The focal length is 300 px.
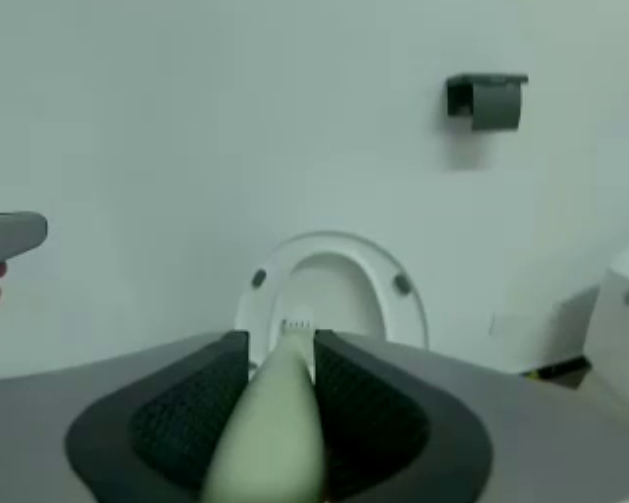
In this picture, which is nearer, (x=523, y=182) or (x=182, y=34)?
(x=182, y=34)

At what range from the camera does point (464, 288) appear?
2.708ft

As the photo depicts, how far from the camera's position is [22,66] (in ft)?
1.328

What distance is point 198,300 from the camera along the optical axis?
874mm

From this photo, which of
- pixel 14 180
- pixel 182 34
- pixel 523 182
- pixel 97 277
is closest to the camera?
pixel 14 180

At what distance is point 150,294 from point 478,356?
1067 mm

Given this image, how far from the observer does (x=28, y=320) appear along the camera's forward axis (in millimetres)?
519

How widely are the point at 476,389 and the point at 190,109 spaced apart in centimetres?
77.7

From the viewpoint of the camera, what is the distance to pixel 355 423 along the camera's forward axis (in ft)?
0.304

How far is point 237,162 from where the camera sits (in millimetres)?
701

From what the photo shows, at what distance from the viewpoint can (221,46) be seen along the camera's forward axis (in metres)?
0.579

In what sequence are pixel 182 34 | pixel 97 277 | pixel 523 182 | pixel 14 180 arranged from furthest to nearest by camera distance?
1. pixel 97 277
2. pixel 523 182
3. pixel 182 34
4. pixel 14 180

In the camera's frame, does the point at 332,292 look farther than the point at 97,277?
No

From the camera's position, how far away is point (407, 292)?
475 millimetres

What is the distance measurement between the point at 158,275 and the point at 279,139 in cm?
55.2

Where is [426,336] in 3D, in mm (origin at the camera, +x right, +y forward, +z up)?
(187, 497, -145)

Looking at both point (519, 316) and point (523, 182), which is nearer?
point (523, 182)

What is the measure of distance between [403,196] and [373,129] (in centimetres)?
18.1

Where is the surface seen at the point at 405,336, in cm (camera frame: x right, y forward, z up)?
(15.1, 50.0, -14.4)

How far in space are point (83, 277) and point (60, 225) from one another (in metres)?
0.166

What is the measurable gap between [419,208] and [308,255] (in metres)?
0.383

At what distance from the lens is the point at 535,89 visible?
60.0 cm

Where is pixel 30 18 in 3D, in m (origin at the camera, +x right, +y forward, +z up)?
(-0.681, 0.378, 0.522)
